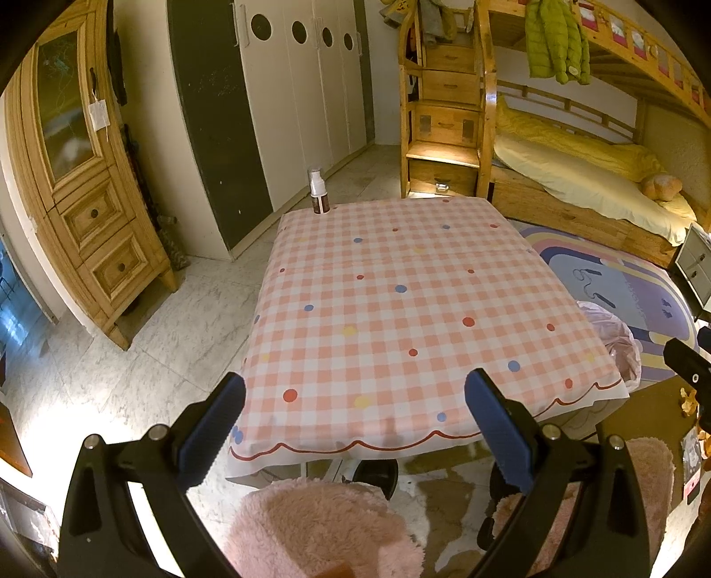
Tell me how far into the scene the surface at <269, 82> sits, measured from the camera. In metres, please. 1.010 metres.
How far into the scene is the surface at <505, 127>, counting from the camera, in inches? 62.6 inches.
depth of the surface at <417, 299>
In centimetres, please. 34.0 centimetres.
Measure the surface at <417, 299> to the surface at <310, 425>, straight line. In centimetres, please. 19.9 centimetres.
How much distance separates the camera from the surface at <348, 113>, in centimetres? 186.7 centimetres.
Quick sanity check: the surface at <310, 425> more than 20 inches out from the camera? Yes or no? No.
